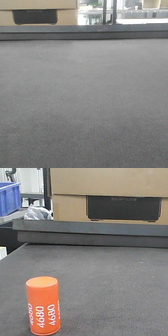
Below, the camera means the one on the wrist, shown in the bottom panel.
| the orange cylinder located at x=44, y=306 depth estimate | 396 millimeters. |
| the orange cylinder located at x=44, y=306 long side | 90 millimeters. |
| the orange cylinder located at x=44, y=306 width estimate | 44 millimeters. |
